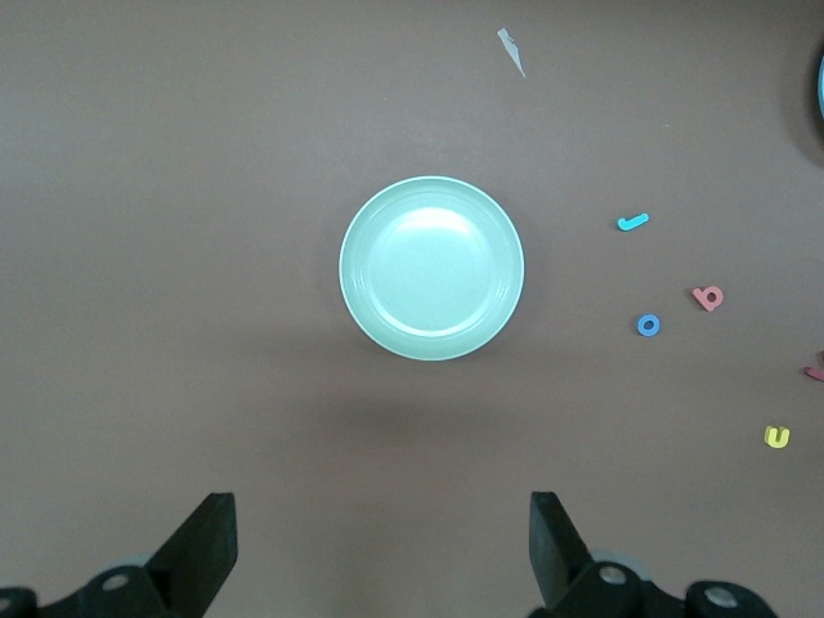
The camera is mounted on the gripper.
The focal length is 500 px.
<question>Distance of the green plate at (431,265) from the lens?</question>
<answer>The green plate at (431,265) sits about 0.554 metres away.</answer>
<question>How far left or right of the fingertips is the green plate at (431,265)?</question>
<answer>Around 0.027 metres right.</answer>
<question>From the gripper's perspective, how far above or below its aim is the green plate at (431,265)?</question>
<answer>Roughly 0.082 metres up.</answer>
